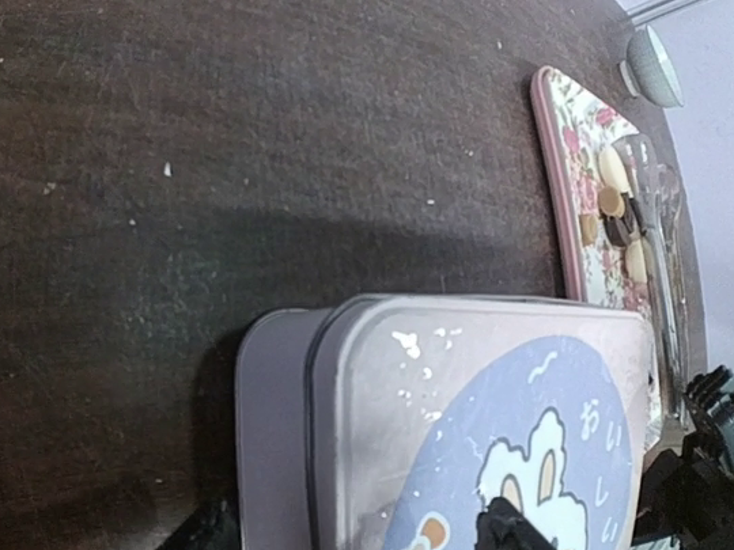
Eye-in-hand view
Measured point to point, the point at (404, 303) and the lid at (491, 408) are 1.8in apart.
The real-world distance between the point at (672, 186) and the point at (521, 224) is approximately 9.0in.
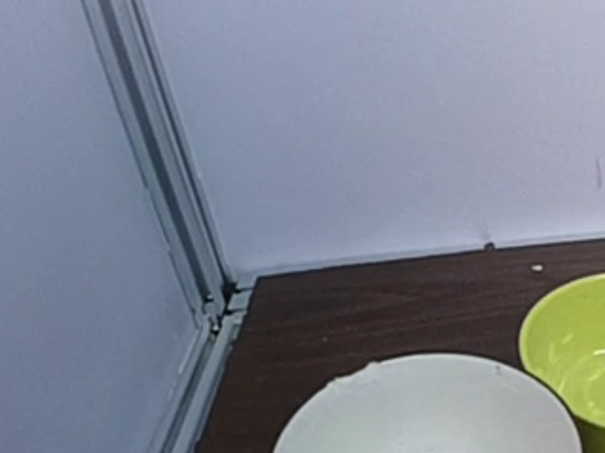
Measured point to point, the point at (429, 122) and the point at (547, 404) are 10.8in apart.
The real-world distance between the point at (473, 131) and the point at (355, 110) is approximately 3.4in.
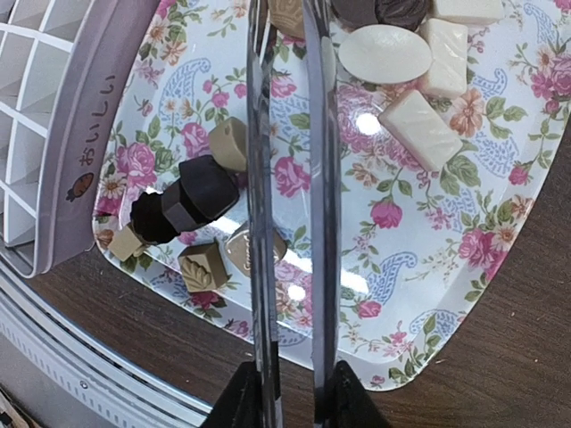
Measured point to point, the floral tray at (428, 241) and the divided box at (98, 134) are 7.3in apart.
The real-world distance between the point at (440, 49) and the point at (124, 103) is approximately 6.1in.
